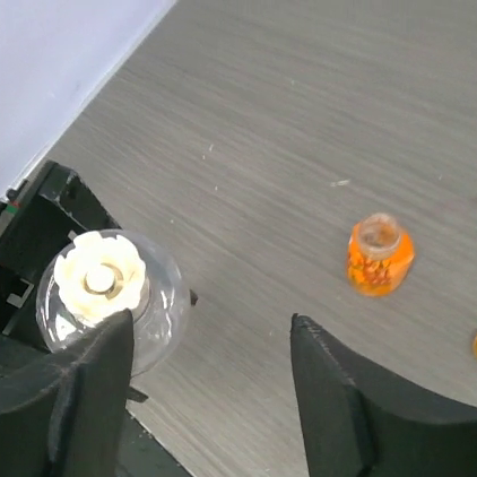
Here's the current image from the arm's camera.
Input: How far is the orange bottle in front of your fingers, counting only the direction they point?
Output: about 7.2 inches
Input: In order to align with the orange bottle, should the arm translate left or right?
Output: right
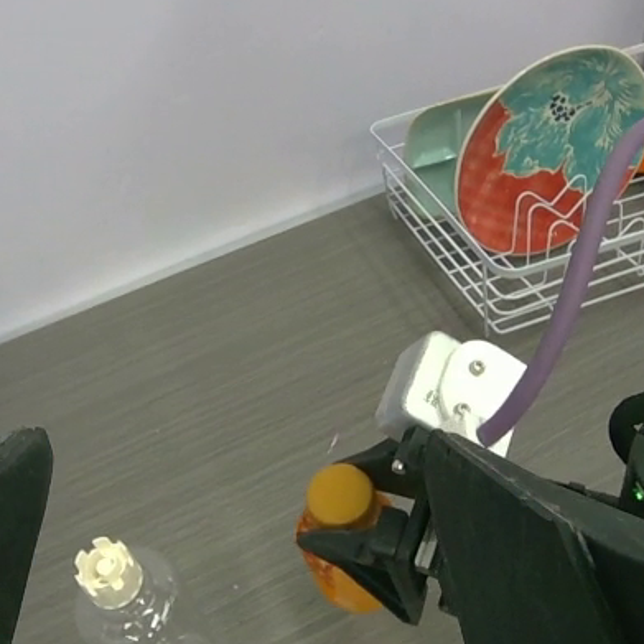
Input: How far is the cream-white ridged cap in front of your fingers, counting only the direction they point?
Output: about 2.1 inches
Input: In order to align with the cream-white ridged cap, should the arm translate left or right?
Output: left
